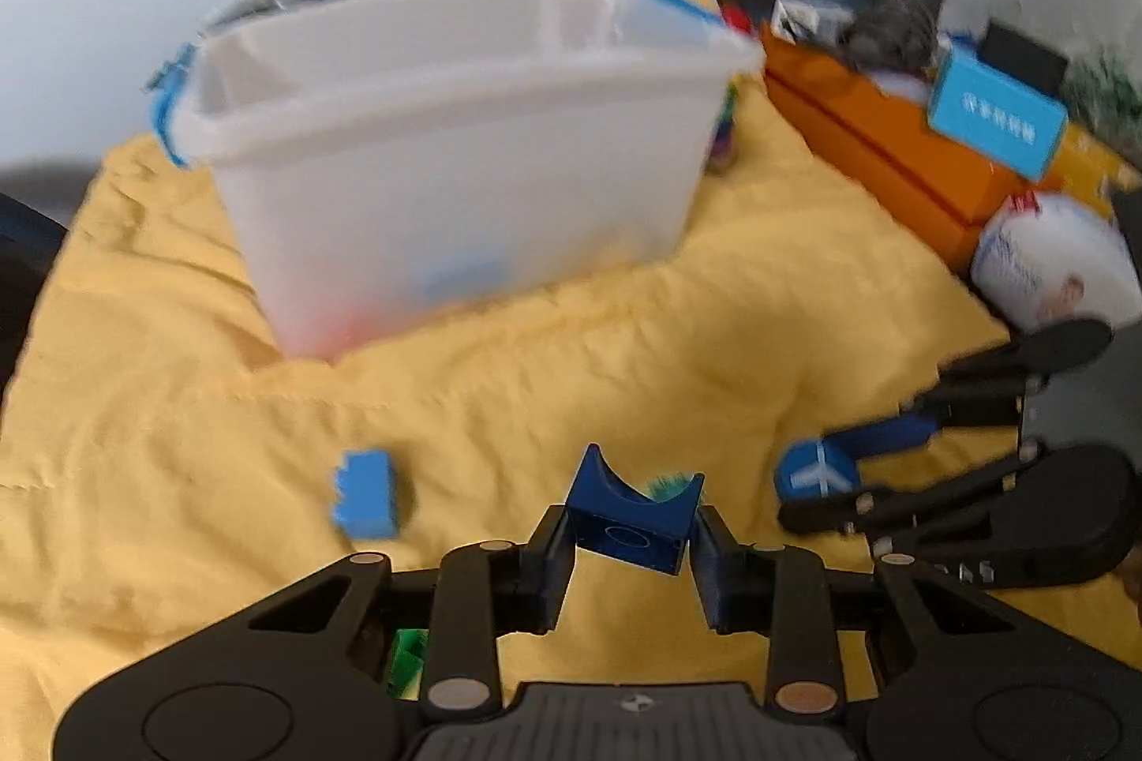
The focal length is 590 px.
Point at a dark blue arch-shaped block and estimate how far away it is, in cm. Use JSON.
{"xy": [632, 522], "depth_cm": 12.9}
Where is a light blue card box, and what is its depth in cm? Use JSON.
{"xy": [997, 115], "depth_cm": 31.1}
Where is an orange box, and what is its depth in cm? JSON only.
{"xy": [883, 143], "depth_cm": 40.8}
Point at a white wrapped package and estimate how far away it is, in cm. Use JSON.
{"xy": [1057, 269], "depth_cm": 31.8}
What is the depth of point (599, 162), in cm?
25.3
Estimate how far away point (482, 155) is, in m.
0.215
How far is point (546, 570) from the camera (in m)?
0.105
